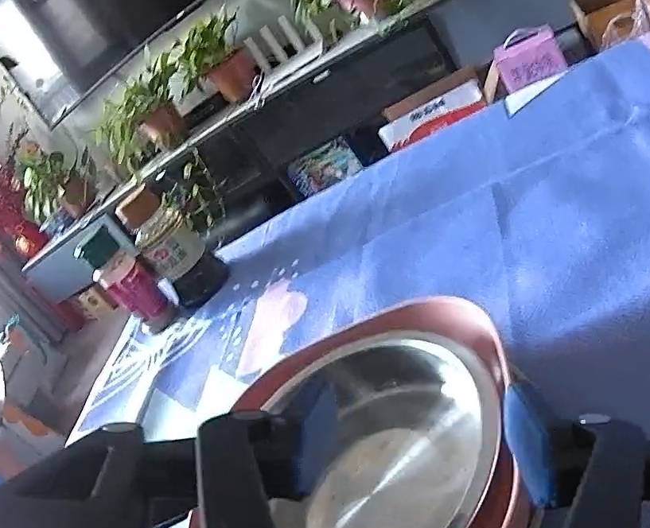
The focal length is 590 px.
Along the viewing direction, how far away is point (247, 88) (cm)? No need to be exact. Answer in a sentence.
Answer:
Along the camera's viewing axis, point (247, 88) is 161 cm out.
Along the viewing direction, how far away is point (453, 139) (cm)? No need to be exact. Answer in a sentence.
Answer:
Along the camera's viewing axis, point (453, 139) is 37 cm out.
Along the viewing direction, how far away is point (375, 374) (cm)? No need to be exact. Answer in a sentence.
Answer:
Along the camera's viewing axis, point (375, 374) is 18 cm out.
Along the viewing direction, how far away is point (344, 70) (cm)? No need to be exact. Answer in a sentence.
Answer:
Along the camera's viewing axis, point (344, 70) is 146 cm out.
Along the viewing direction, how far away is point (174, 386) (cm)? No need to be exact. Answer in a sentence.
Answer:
Along the camera's viewing axis, point (174, 386) is 36 cm out.
